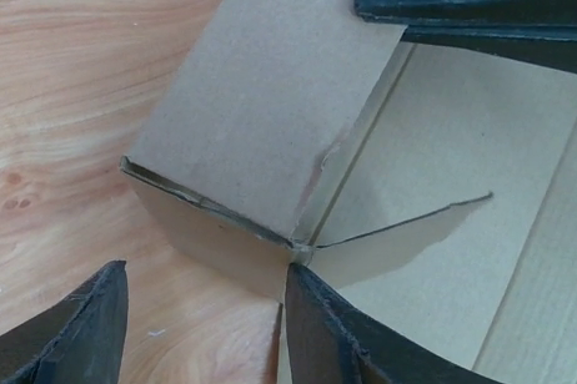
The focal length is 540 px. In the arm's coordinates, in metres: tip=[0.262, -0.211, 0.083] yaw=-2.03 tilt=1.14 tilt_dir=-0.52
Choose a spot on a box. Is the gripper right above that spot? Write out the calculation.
Box: at (455, 175)
Where the gripper would land: (180, 297)
Error right in the image ≈ 0.128 m
Error up in the image ≈ 0.060 m
Image right, in the arm's axes = (cos(yaw), sin(yaw)) = (cos(-2.03), sin(-2.03)) = (-0.443, -0.896)
Image up, in the arm's axes = (-sin(yaw), cos(yaw)) = (0.896, -0.443)
Move = error right * image right + error up * image up = 0.128 * (-0.443, -0.896) + 0.060 * (0.896, -0.443) = (-0.003, -0.141) m
New position = tip + move = (0.262, -0.211) + (-0.003, -0.141) = (0.259, -0.352) m
Length of the move = sqrt((-0.003)^2 + (-0.141)^2) = 0.141 m
Lined up (within 0.02 m)? 0.141 >= 0.02, so no
